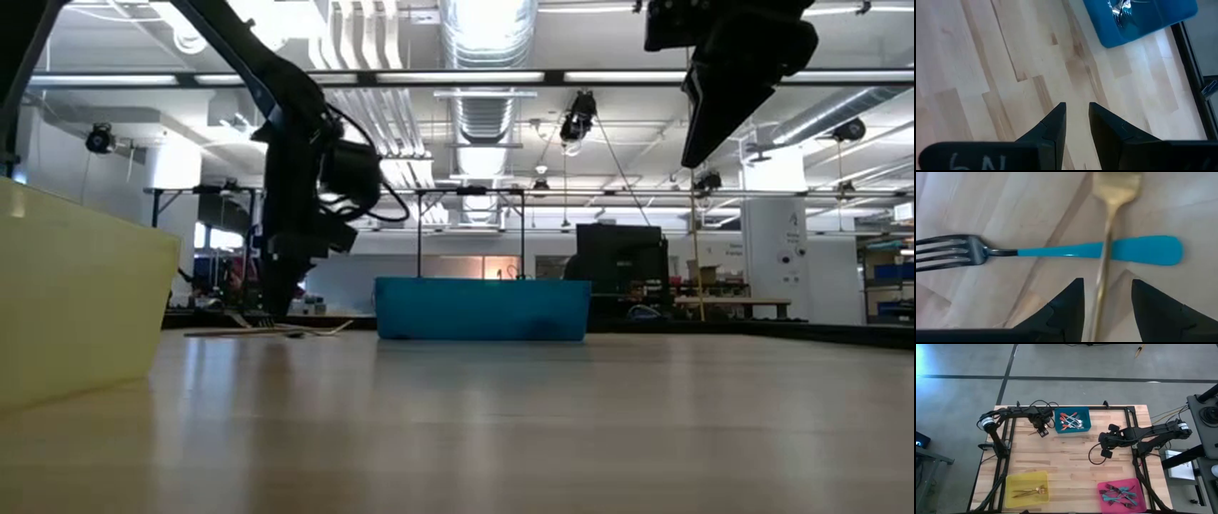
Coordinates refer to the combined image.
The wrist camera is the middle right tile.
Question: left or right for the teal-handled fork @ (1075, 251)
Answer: left

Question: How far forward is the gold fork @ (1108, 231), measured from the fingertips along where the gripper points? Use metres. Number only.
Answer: 0.02

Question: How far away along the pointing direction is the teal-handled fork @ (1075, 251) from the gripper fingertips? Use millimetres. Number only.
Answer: 21

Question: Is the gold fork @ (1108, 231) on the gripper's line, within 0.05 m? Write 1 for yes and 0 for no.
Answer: 1

